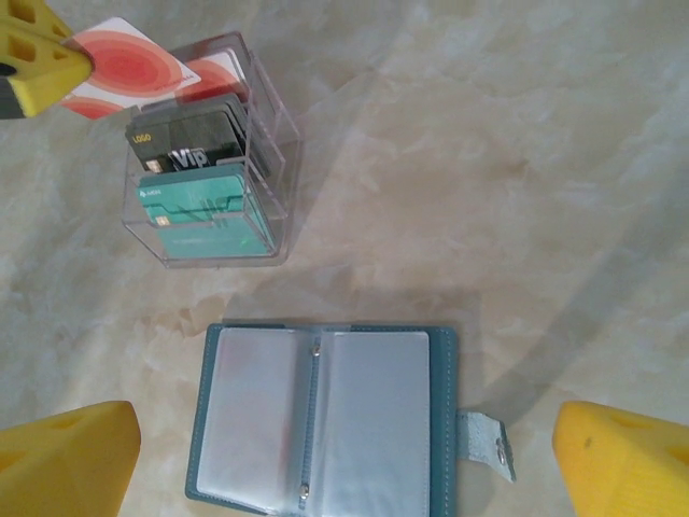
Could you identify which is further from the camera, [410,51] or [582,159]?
[410,51]

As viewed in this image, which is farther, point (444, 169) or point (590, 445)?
point (444, 169)

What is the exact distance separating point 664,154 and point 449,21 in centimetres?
15.7

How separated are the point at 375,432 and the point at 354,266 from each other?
0.094 m

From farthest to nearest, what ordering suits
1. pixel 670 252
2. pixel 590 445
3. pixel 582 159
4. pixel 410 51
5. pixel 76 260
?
pixel 76 260, pixel 410 51, pixel 582 159, pixel 670 252, pixel 590 445

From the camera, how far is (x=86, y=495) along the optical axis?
0.077 meters

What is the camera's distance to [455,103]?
0.259 meters

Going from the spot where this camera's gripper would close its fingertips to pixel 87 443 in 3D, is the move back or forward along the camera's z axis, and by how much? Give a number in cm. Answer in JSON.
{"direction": "back", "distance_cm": 1.7}

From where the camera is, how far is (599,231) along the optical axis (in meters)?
0.206

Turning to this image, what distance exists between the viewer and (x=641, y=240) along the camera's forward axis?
0.648ft

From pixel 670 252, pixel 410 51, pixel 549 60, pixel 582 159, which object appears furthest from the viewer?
pixel 410 51

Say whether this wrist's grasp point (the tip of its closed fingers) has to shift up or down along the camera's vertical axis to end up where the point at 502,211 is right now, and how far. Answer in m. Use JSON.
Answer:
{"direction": "up", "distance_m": 0.063}

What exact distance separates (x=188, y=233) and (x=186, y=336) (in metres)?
0.071

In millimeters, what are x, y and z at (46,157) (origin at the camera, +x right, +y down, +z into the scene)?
(-309, -109, 435)

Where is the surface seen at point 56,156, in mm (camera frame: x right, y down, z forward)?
(-294, -109, 428)

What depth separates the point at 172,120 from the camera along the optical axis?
0.864 feet

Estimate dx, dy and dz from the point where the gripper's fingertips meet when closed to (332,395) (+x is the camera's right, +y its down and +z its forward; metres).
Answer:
(-0.007, 0.036, 0.134)

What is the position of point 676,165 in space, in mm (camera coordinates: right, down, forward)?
(159, -47, 201)

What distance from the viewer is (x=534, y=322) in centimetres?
20.6

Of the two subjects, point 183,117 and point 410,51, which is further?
point 410,51

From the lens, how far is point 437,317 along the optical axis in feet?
0.740

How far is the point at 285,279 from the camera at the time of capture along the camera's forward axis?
0.271 m

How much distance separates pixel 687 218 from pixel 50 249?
0.470 m

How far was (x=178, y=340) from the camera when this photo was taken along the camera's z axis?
11.52 inches

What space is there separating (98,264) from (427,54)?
30.4 centimetres

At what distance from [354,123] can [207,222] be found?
0.117 metres

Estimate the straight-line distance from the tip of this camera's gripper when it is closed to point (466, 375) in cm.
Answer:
13.4
